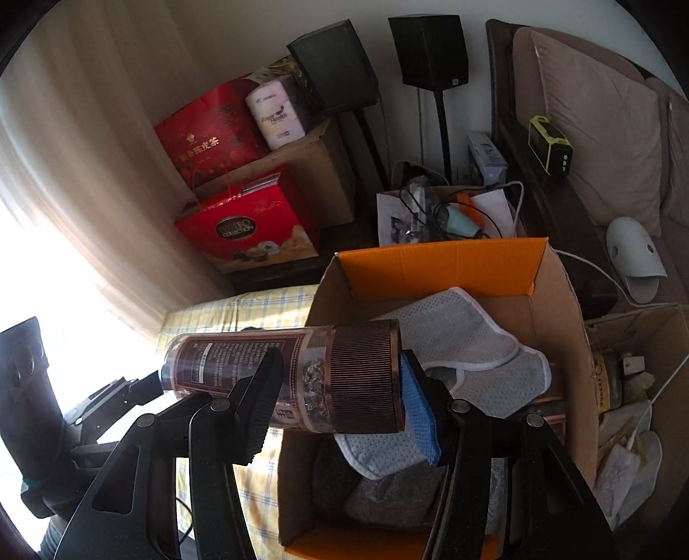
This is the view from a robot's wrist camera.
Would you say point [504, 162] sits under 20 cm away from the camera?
No
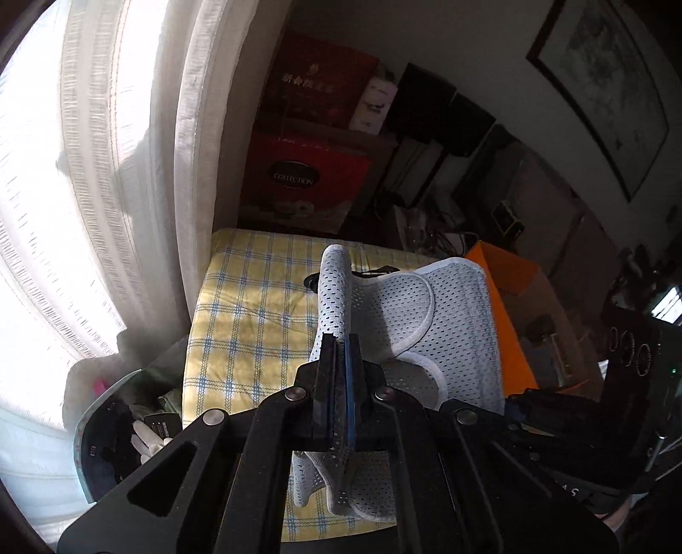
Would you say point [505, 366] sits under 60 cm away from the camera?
Yes
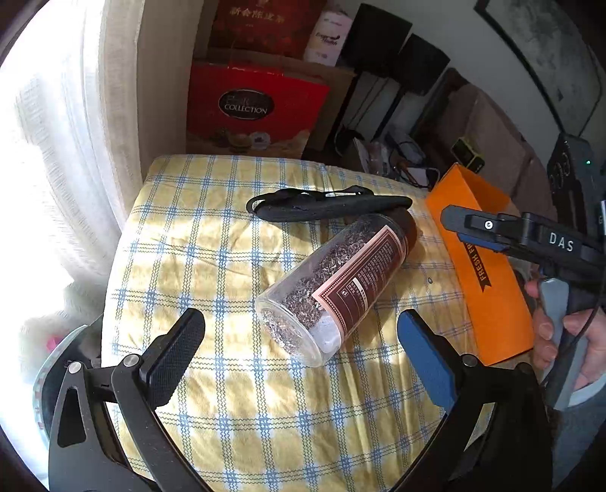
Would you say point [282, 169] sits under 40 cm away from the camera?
Yes
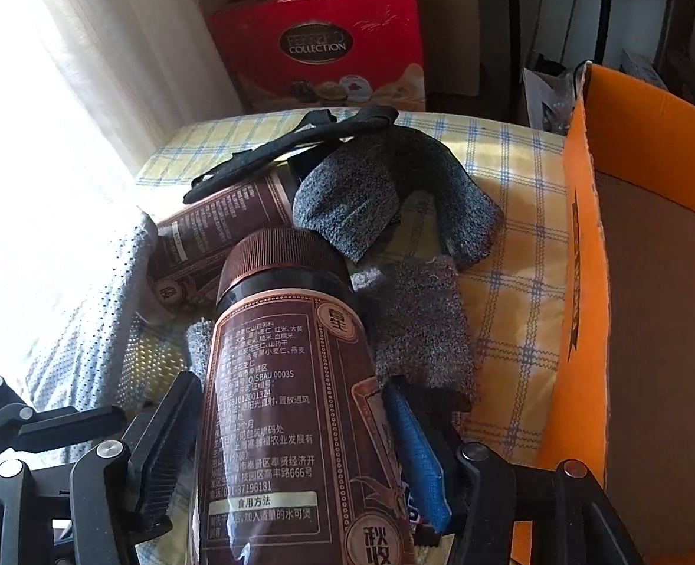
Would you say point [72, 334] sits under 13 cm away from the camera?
No
